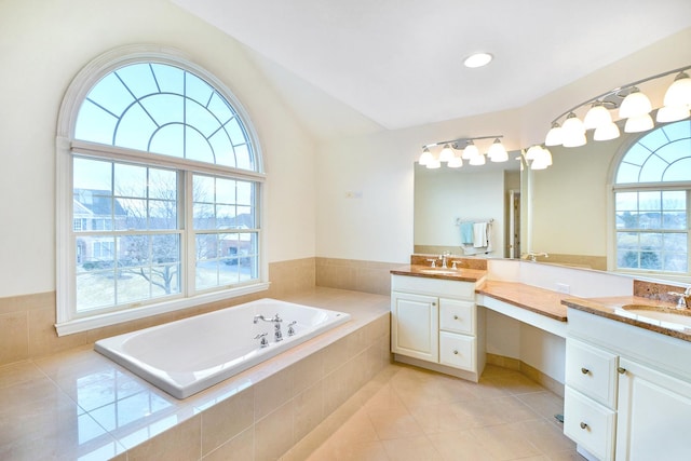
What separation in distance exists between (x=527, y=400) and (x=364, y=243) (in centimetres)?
212

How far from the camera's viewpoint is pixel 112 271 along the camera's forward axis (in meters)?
2.26

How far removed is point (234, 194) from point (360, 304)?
170 centimetres

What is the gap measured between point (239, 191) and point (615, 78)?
10.4 ft

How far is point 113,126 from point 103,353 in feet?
5.13

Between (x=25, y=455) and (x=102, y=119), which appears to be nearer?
(x=25, y=455)

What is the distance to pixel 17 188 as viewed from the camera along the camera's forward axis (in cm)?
181

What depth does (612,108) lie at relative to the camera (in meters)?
2.05

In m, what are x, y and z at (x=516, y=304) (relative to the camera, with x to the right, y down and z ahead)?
(1.19, 0.52, 2.15)

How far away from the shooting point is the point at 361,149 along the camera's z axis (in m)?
3.69

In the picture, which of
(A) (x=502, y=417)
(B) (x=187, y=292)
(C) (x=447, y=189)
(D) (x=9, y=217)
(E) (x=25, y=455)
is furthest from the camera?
(C) (x=447, y=189)

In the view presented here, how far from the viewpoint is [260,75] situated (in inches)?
128

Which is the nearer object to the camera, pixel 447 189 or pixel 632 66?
pixel 632 66

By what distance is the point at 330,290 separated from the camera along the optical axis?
3.81 meters

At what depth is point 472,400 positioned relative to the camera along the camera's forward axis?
7.79 ft

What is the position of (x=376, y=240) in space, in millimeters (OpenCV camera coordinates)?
(362, 114, 3627)

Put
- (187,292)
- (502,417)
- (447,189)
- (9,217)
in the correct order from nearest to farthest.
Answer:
(9,217) < (502,417) < (187,292) < (447,189)

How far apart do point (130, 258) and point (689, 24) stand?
150 inches

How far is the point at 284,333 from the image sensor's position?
2787 mm

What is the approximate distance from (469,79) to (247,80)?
2.13 metres

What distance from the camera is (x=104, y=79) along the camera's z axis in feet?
7.16

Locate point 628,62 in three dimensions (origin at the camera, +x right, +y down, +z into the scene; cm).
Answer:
(182, -108, 198)

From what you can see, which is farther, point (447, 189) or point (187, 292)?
point (447, 189)
